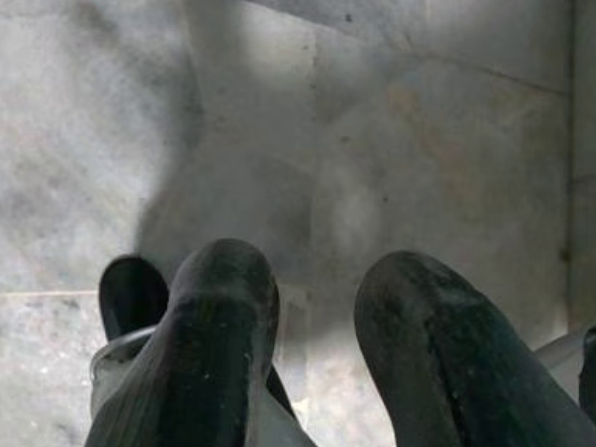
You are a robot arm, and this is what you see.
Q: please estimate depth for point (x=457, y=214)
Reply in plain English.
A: About 67.7 centimetres.
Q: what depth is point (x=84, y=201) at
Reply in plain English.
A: About 60.0 centimetres from the camera.
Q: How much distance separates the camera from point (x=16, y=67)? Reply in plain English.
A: I'd say 59.1 centimetres.
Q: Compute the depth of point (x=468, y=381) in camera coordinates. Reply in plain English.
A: Its depth is about 6.6 centimetres.
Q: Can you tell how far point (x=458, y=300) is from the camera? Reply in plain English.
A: Close to 7.8 centimetres.
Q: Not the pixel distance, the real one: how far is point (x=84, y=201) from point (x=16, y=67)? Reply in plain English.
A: The distance is about 14.5 centimetres.
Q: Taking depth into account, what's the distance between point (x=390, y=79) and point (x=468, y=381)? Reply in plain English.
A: It's about 62.6 centimetres.
